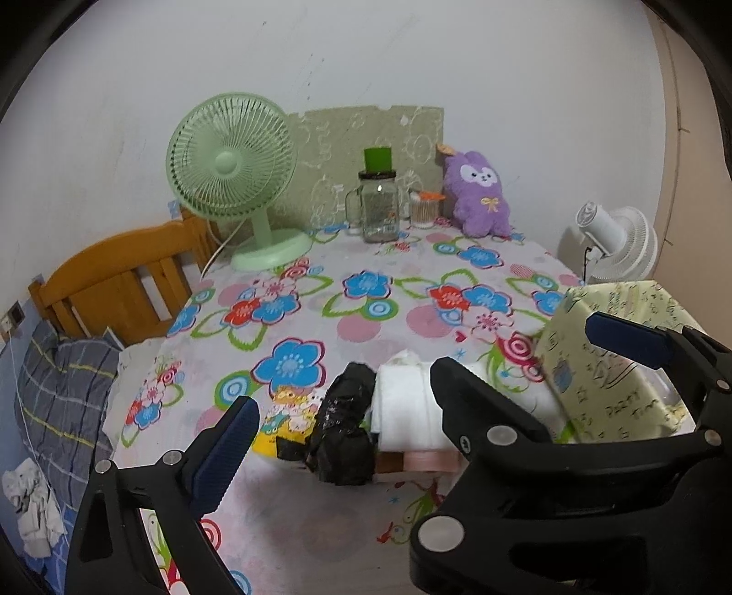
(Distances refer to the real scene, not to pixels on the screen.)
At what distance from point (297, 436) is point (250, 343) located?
0.17 meters

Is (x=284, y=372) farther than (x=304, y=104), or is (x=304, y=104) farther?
(x=304, y=104)

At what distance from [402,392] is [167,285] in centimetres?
71.5

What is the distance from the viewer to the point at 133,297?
23.71 inches

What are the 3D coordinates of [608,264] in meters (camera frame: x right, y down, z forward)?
(0.681, -0.157, 0.575)

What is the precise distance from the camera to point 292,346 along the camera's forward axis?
31.8 centimetres

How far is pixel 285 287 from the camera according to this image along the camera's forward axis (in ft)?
1.39

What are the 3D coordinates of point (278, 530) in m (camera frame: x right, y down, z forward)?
(-0.067, 0.155, 0.157)

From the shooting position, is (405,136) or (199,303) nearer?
(199,303)

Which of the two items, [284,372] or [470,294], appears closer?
[284,372]

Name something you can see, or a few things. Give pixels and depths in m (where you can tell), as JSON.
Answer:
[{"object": "black roll", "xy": [343, 426], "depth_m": 0.188}, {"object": "white rolled cloth", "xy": [403, 408], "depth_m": 0.182}, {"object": "yellow fabric box", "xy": [609, 380]}]

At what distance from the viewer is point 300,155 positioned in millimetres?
526

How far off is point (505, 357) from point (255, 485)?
0.27 m

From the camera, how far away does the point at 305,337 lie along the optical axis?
32.9 centimetres

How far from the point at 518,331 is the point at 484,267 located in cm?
16.5

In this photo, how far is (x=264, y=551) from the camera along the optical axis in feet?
0.46

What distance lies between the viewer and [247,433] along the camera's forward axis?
0.10 metres

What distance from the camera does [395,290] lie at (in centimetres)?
39.4
